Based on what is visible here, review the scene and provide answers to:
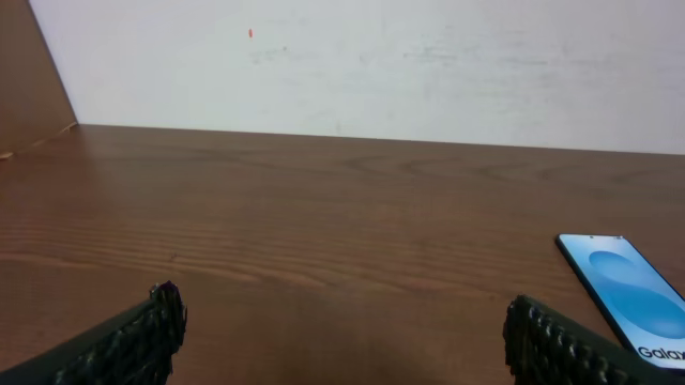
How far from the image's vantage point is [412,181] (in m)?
0.491

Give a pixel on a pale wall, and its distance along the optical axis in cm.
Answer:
(364, 64), 55.4 cm

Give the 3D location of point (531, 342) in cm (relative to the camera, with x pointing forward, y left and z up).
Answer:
(8.6, -4.7, -3.8)

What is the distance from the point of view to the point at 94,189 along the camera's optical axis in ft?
1.499

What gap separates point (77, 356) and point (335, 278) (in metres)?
0.276

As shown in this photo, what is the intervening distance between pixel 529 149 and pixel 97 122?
784 mm

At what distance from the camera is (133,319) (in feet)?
0.259

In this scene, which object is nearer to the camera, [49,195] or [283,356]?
[283,356]

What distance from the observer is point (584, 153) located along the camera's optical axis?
586 mm

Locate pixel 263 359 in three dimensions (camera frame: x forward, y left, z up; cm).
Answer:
(25.8, 6.1, -12.5)

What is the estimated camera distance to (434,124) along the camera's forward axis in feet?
1.951

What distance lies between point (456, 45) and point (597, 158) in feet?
0.987

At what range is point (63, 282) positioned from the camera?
0.317 metres

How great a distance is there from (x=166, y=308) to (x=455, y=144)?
57.3 cm

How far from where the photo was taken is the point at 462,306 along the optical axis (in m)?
0.305

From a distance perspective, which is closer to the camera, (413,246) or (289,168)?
(413,246)

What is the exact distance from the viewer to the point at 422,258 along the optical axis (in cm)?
35.6

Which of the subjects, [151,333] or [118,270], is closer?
[151,333]
